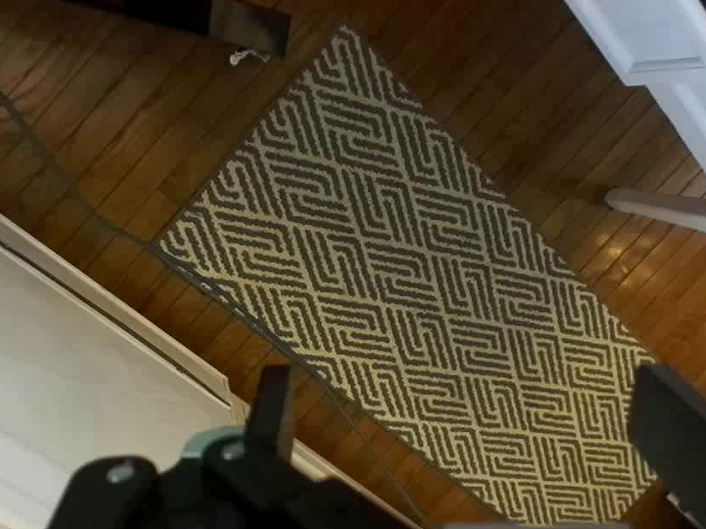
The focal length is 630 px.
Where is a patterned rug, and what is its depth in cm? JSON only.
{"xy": [353, 230], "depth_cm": 139.2}
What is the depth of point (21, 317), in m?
0.848
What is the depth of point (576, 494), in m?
1.786
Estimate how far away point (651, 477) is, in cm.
184.8
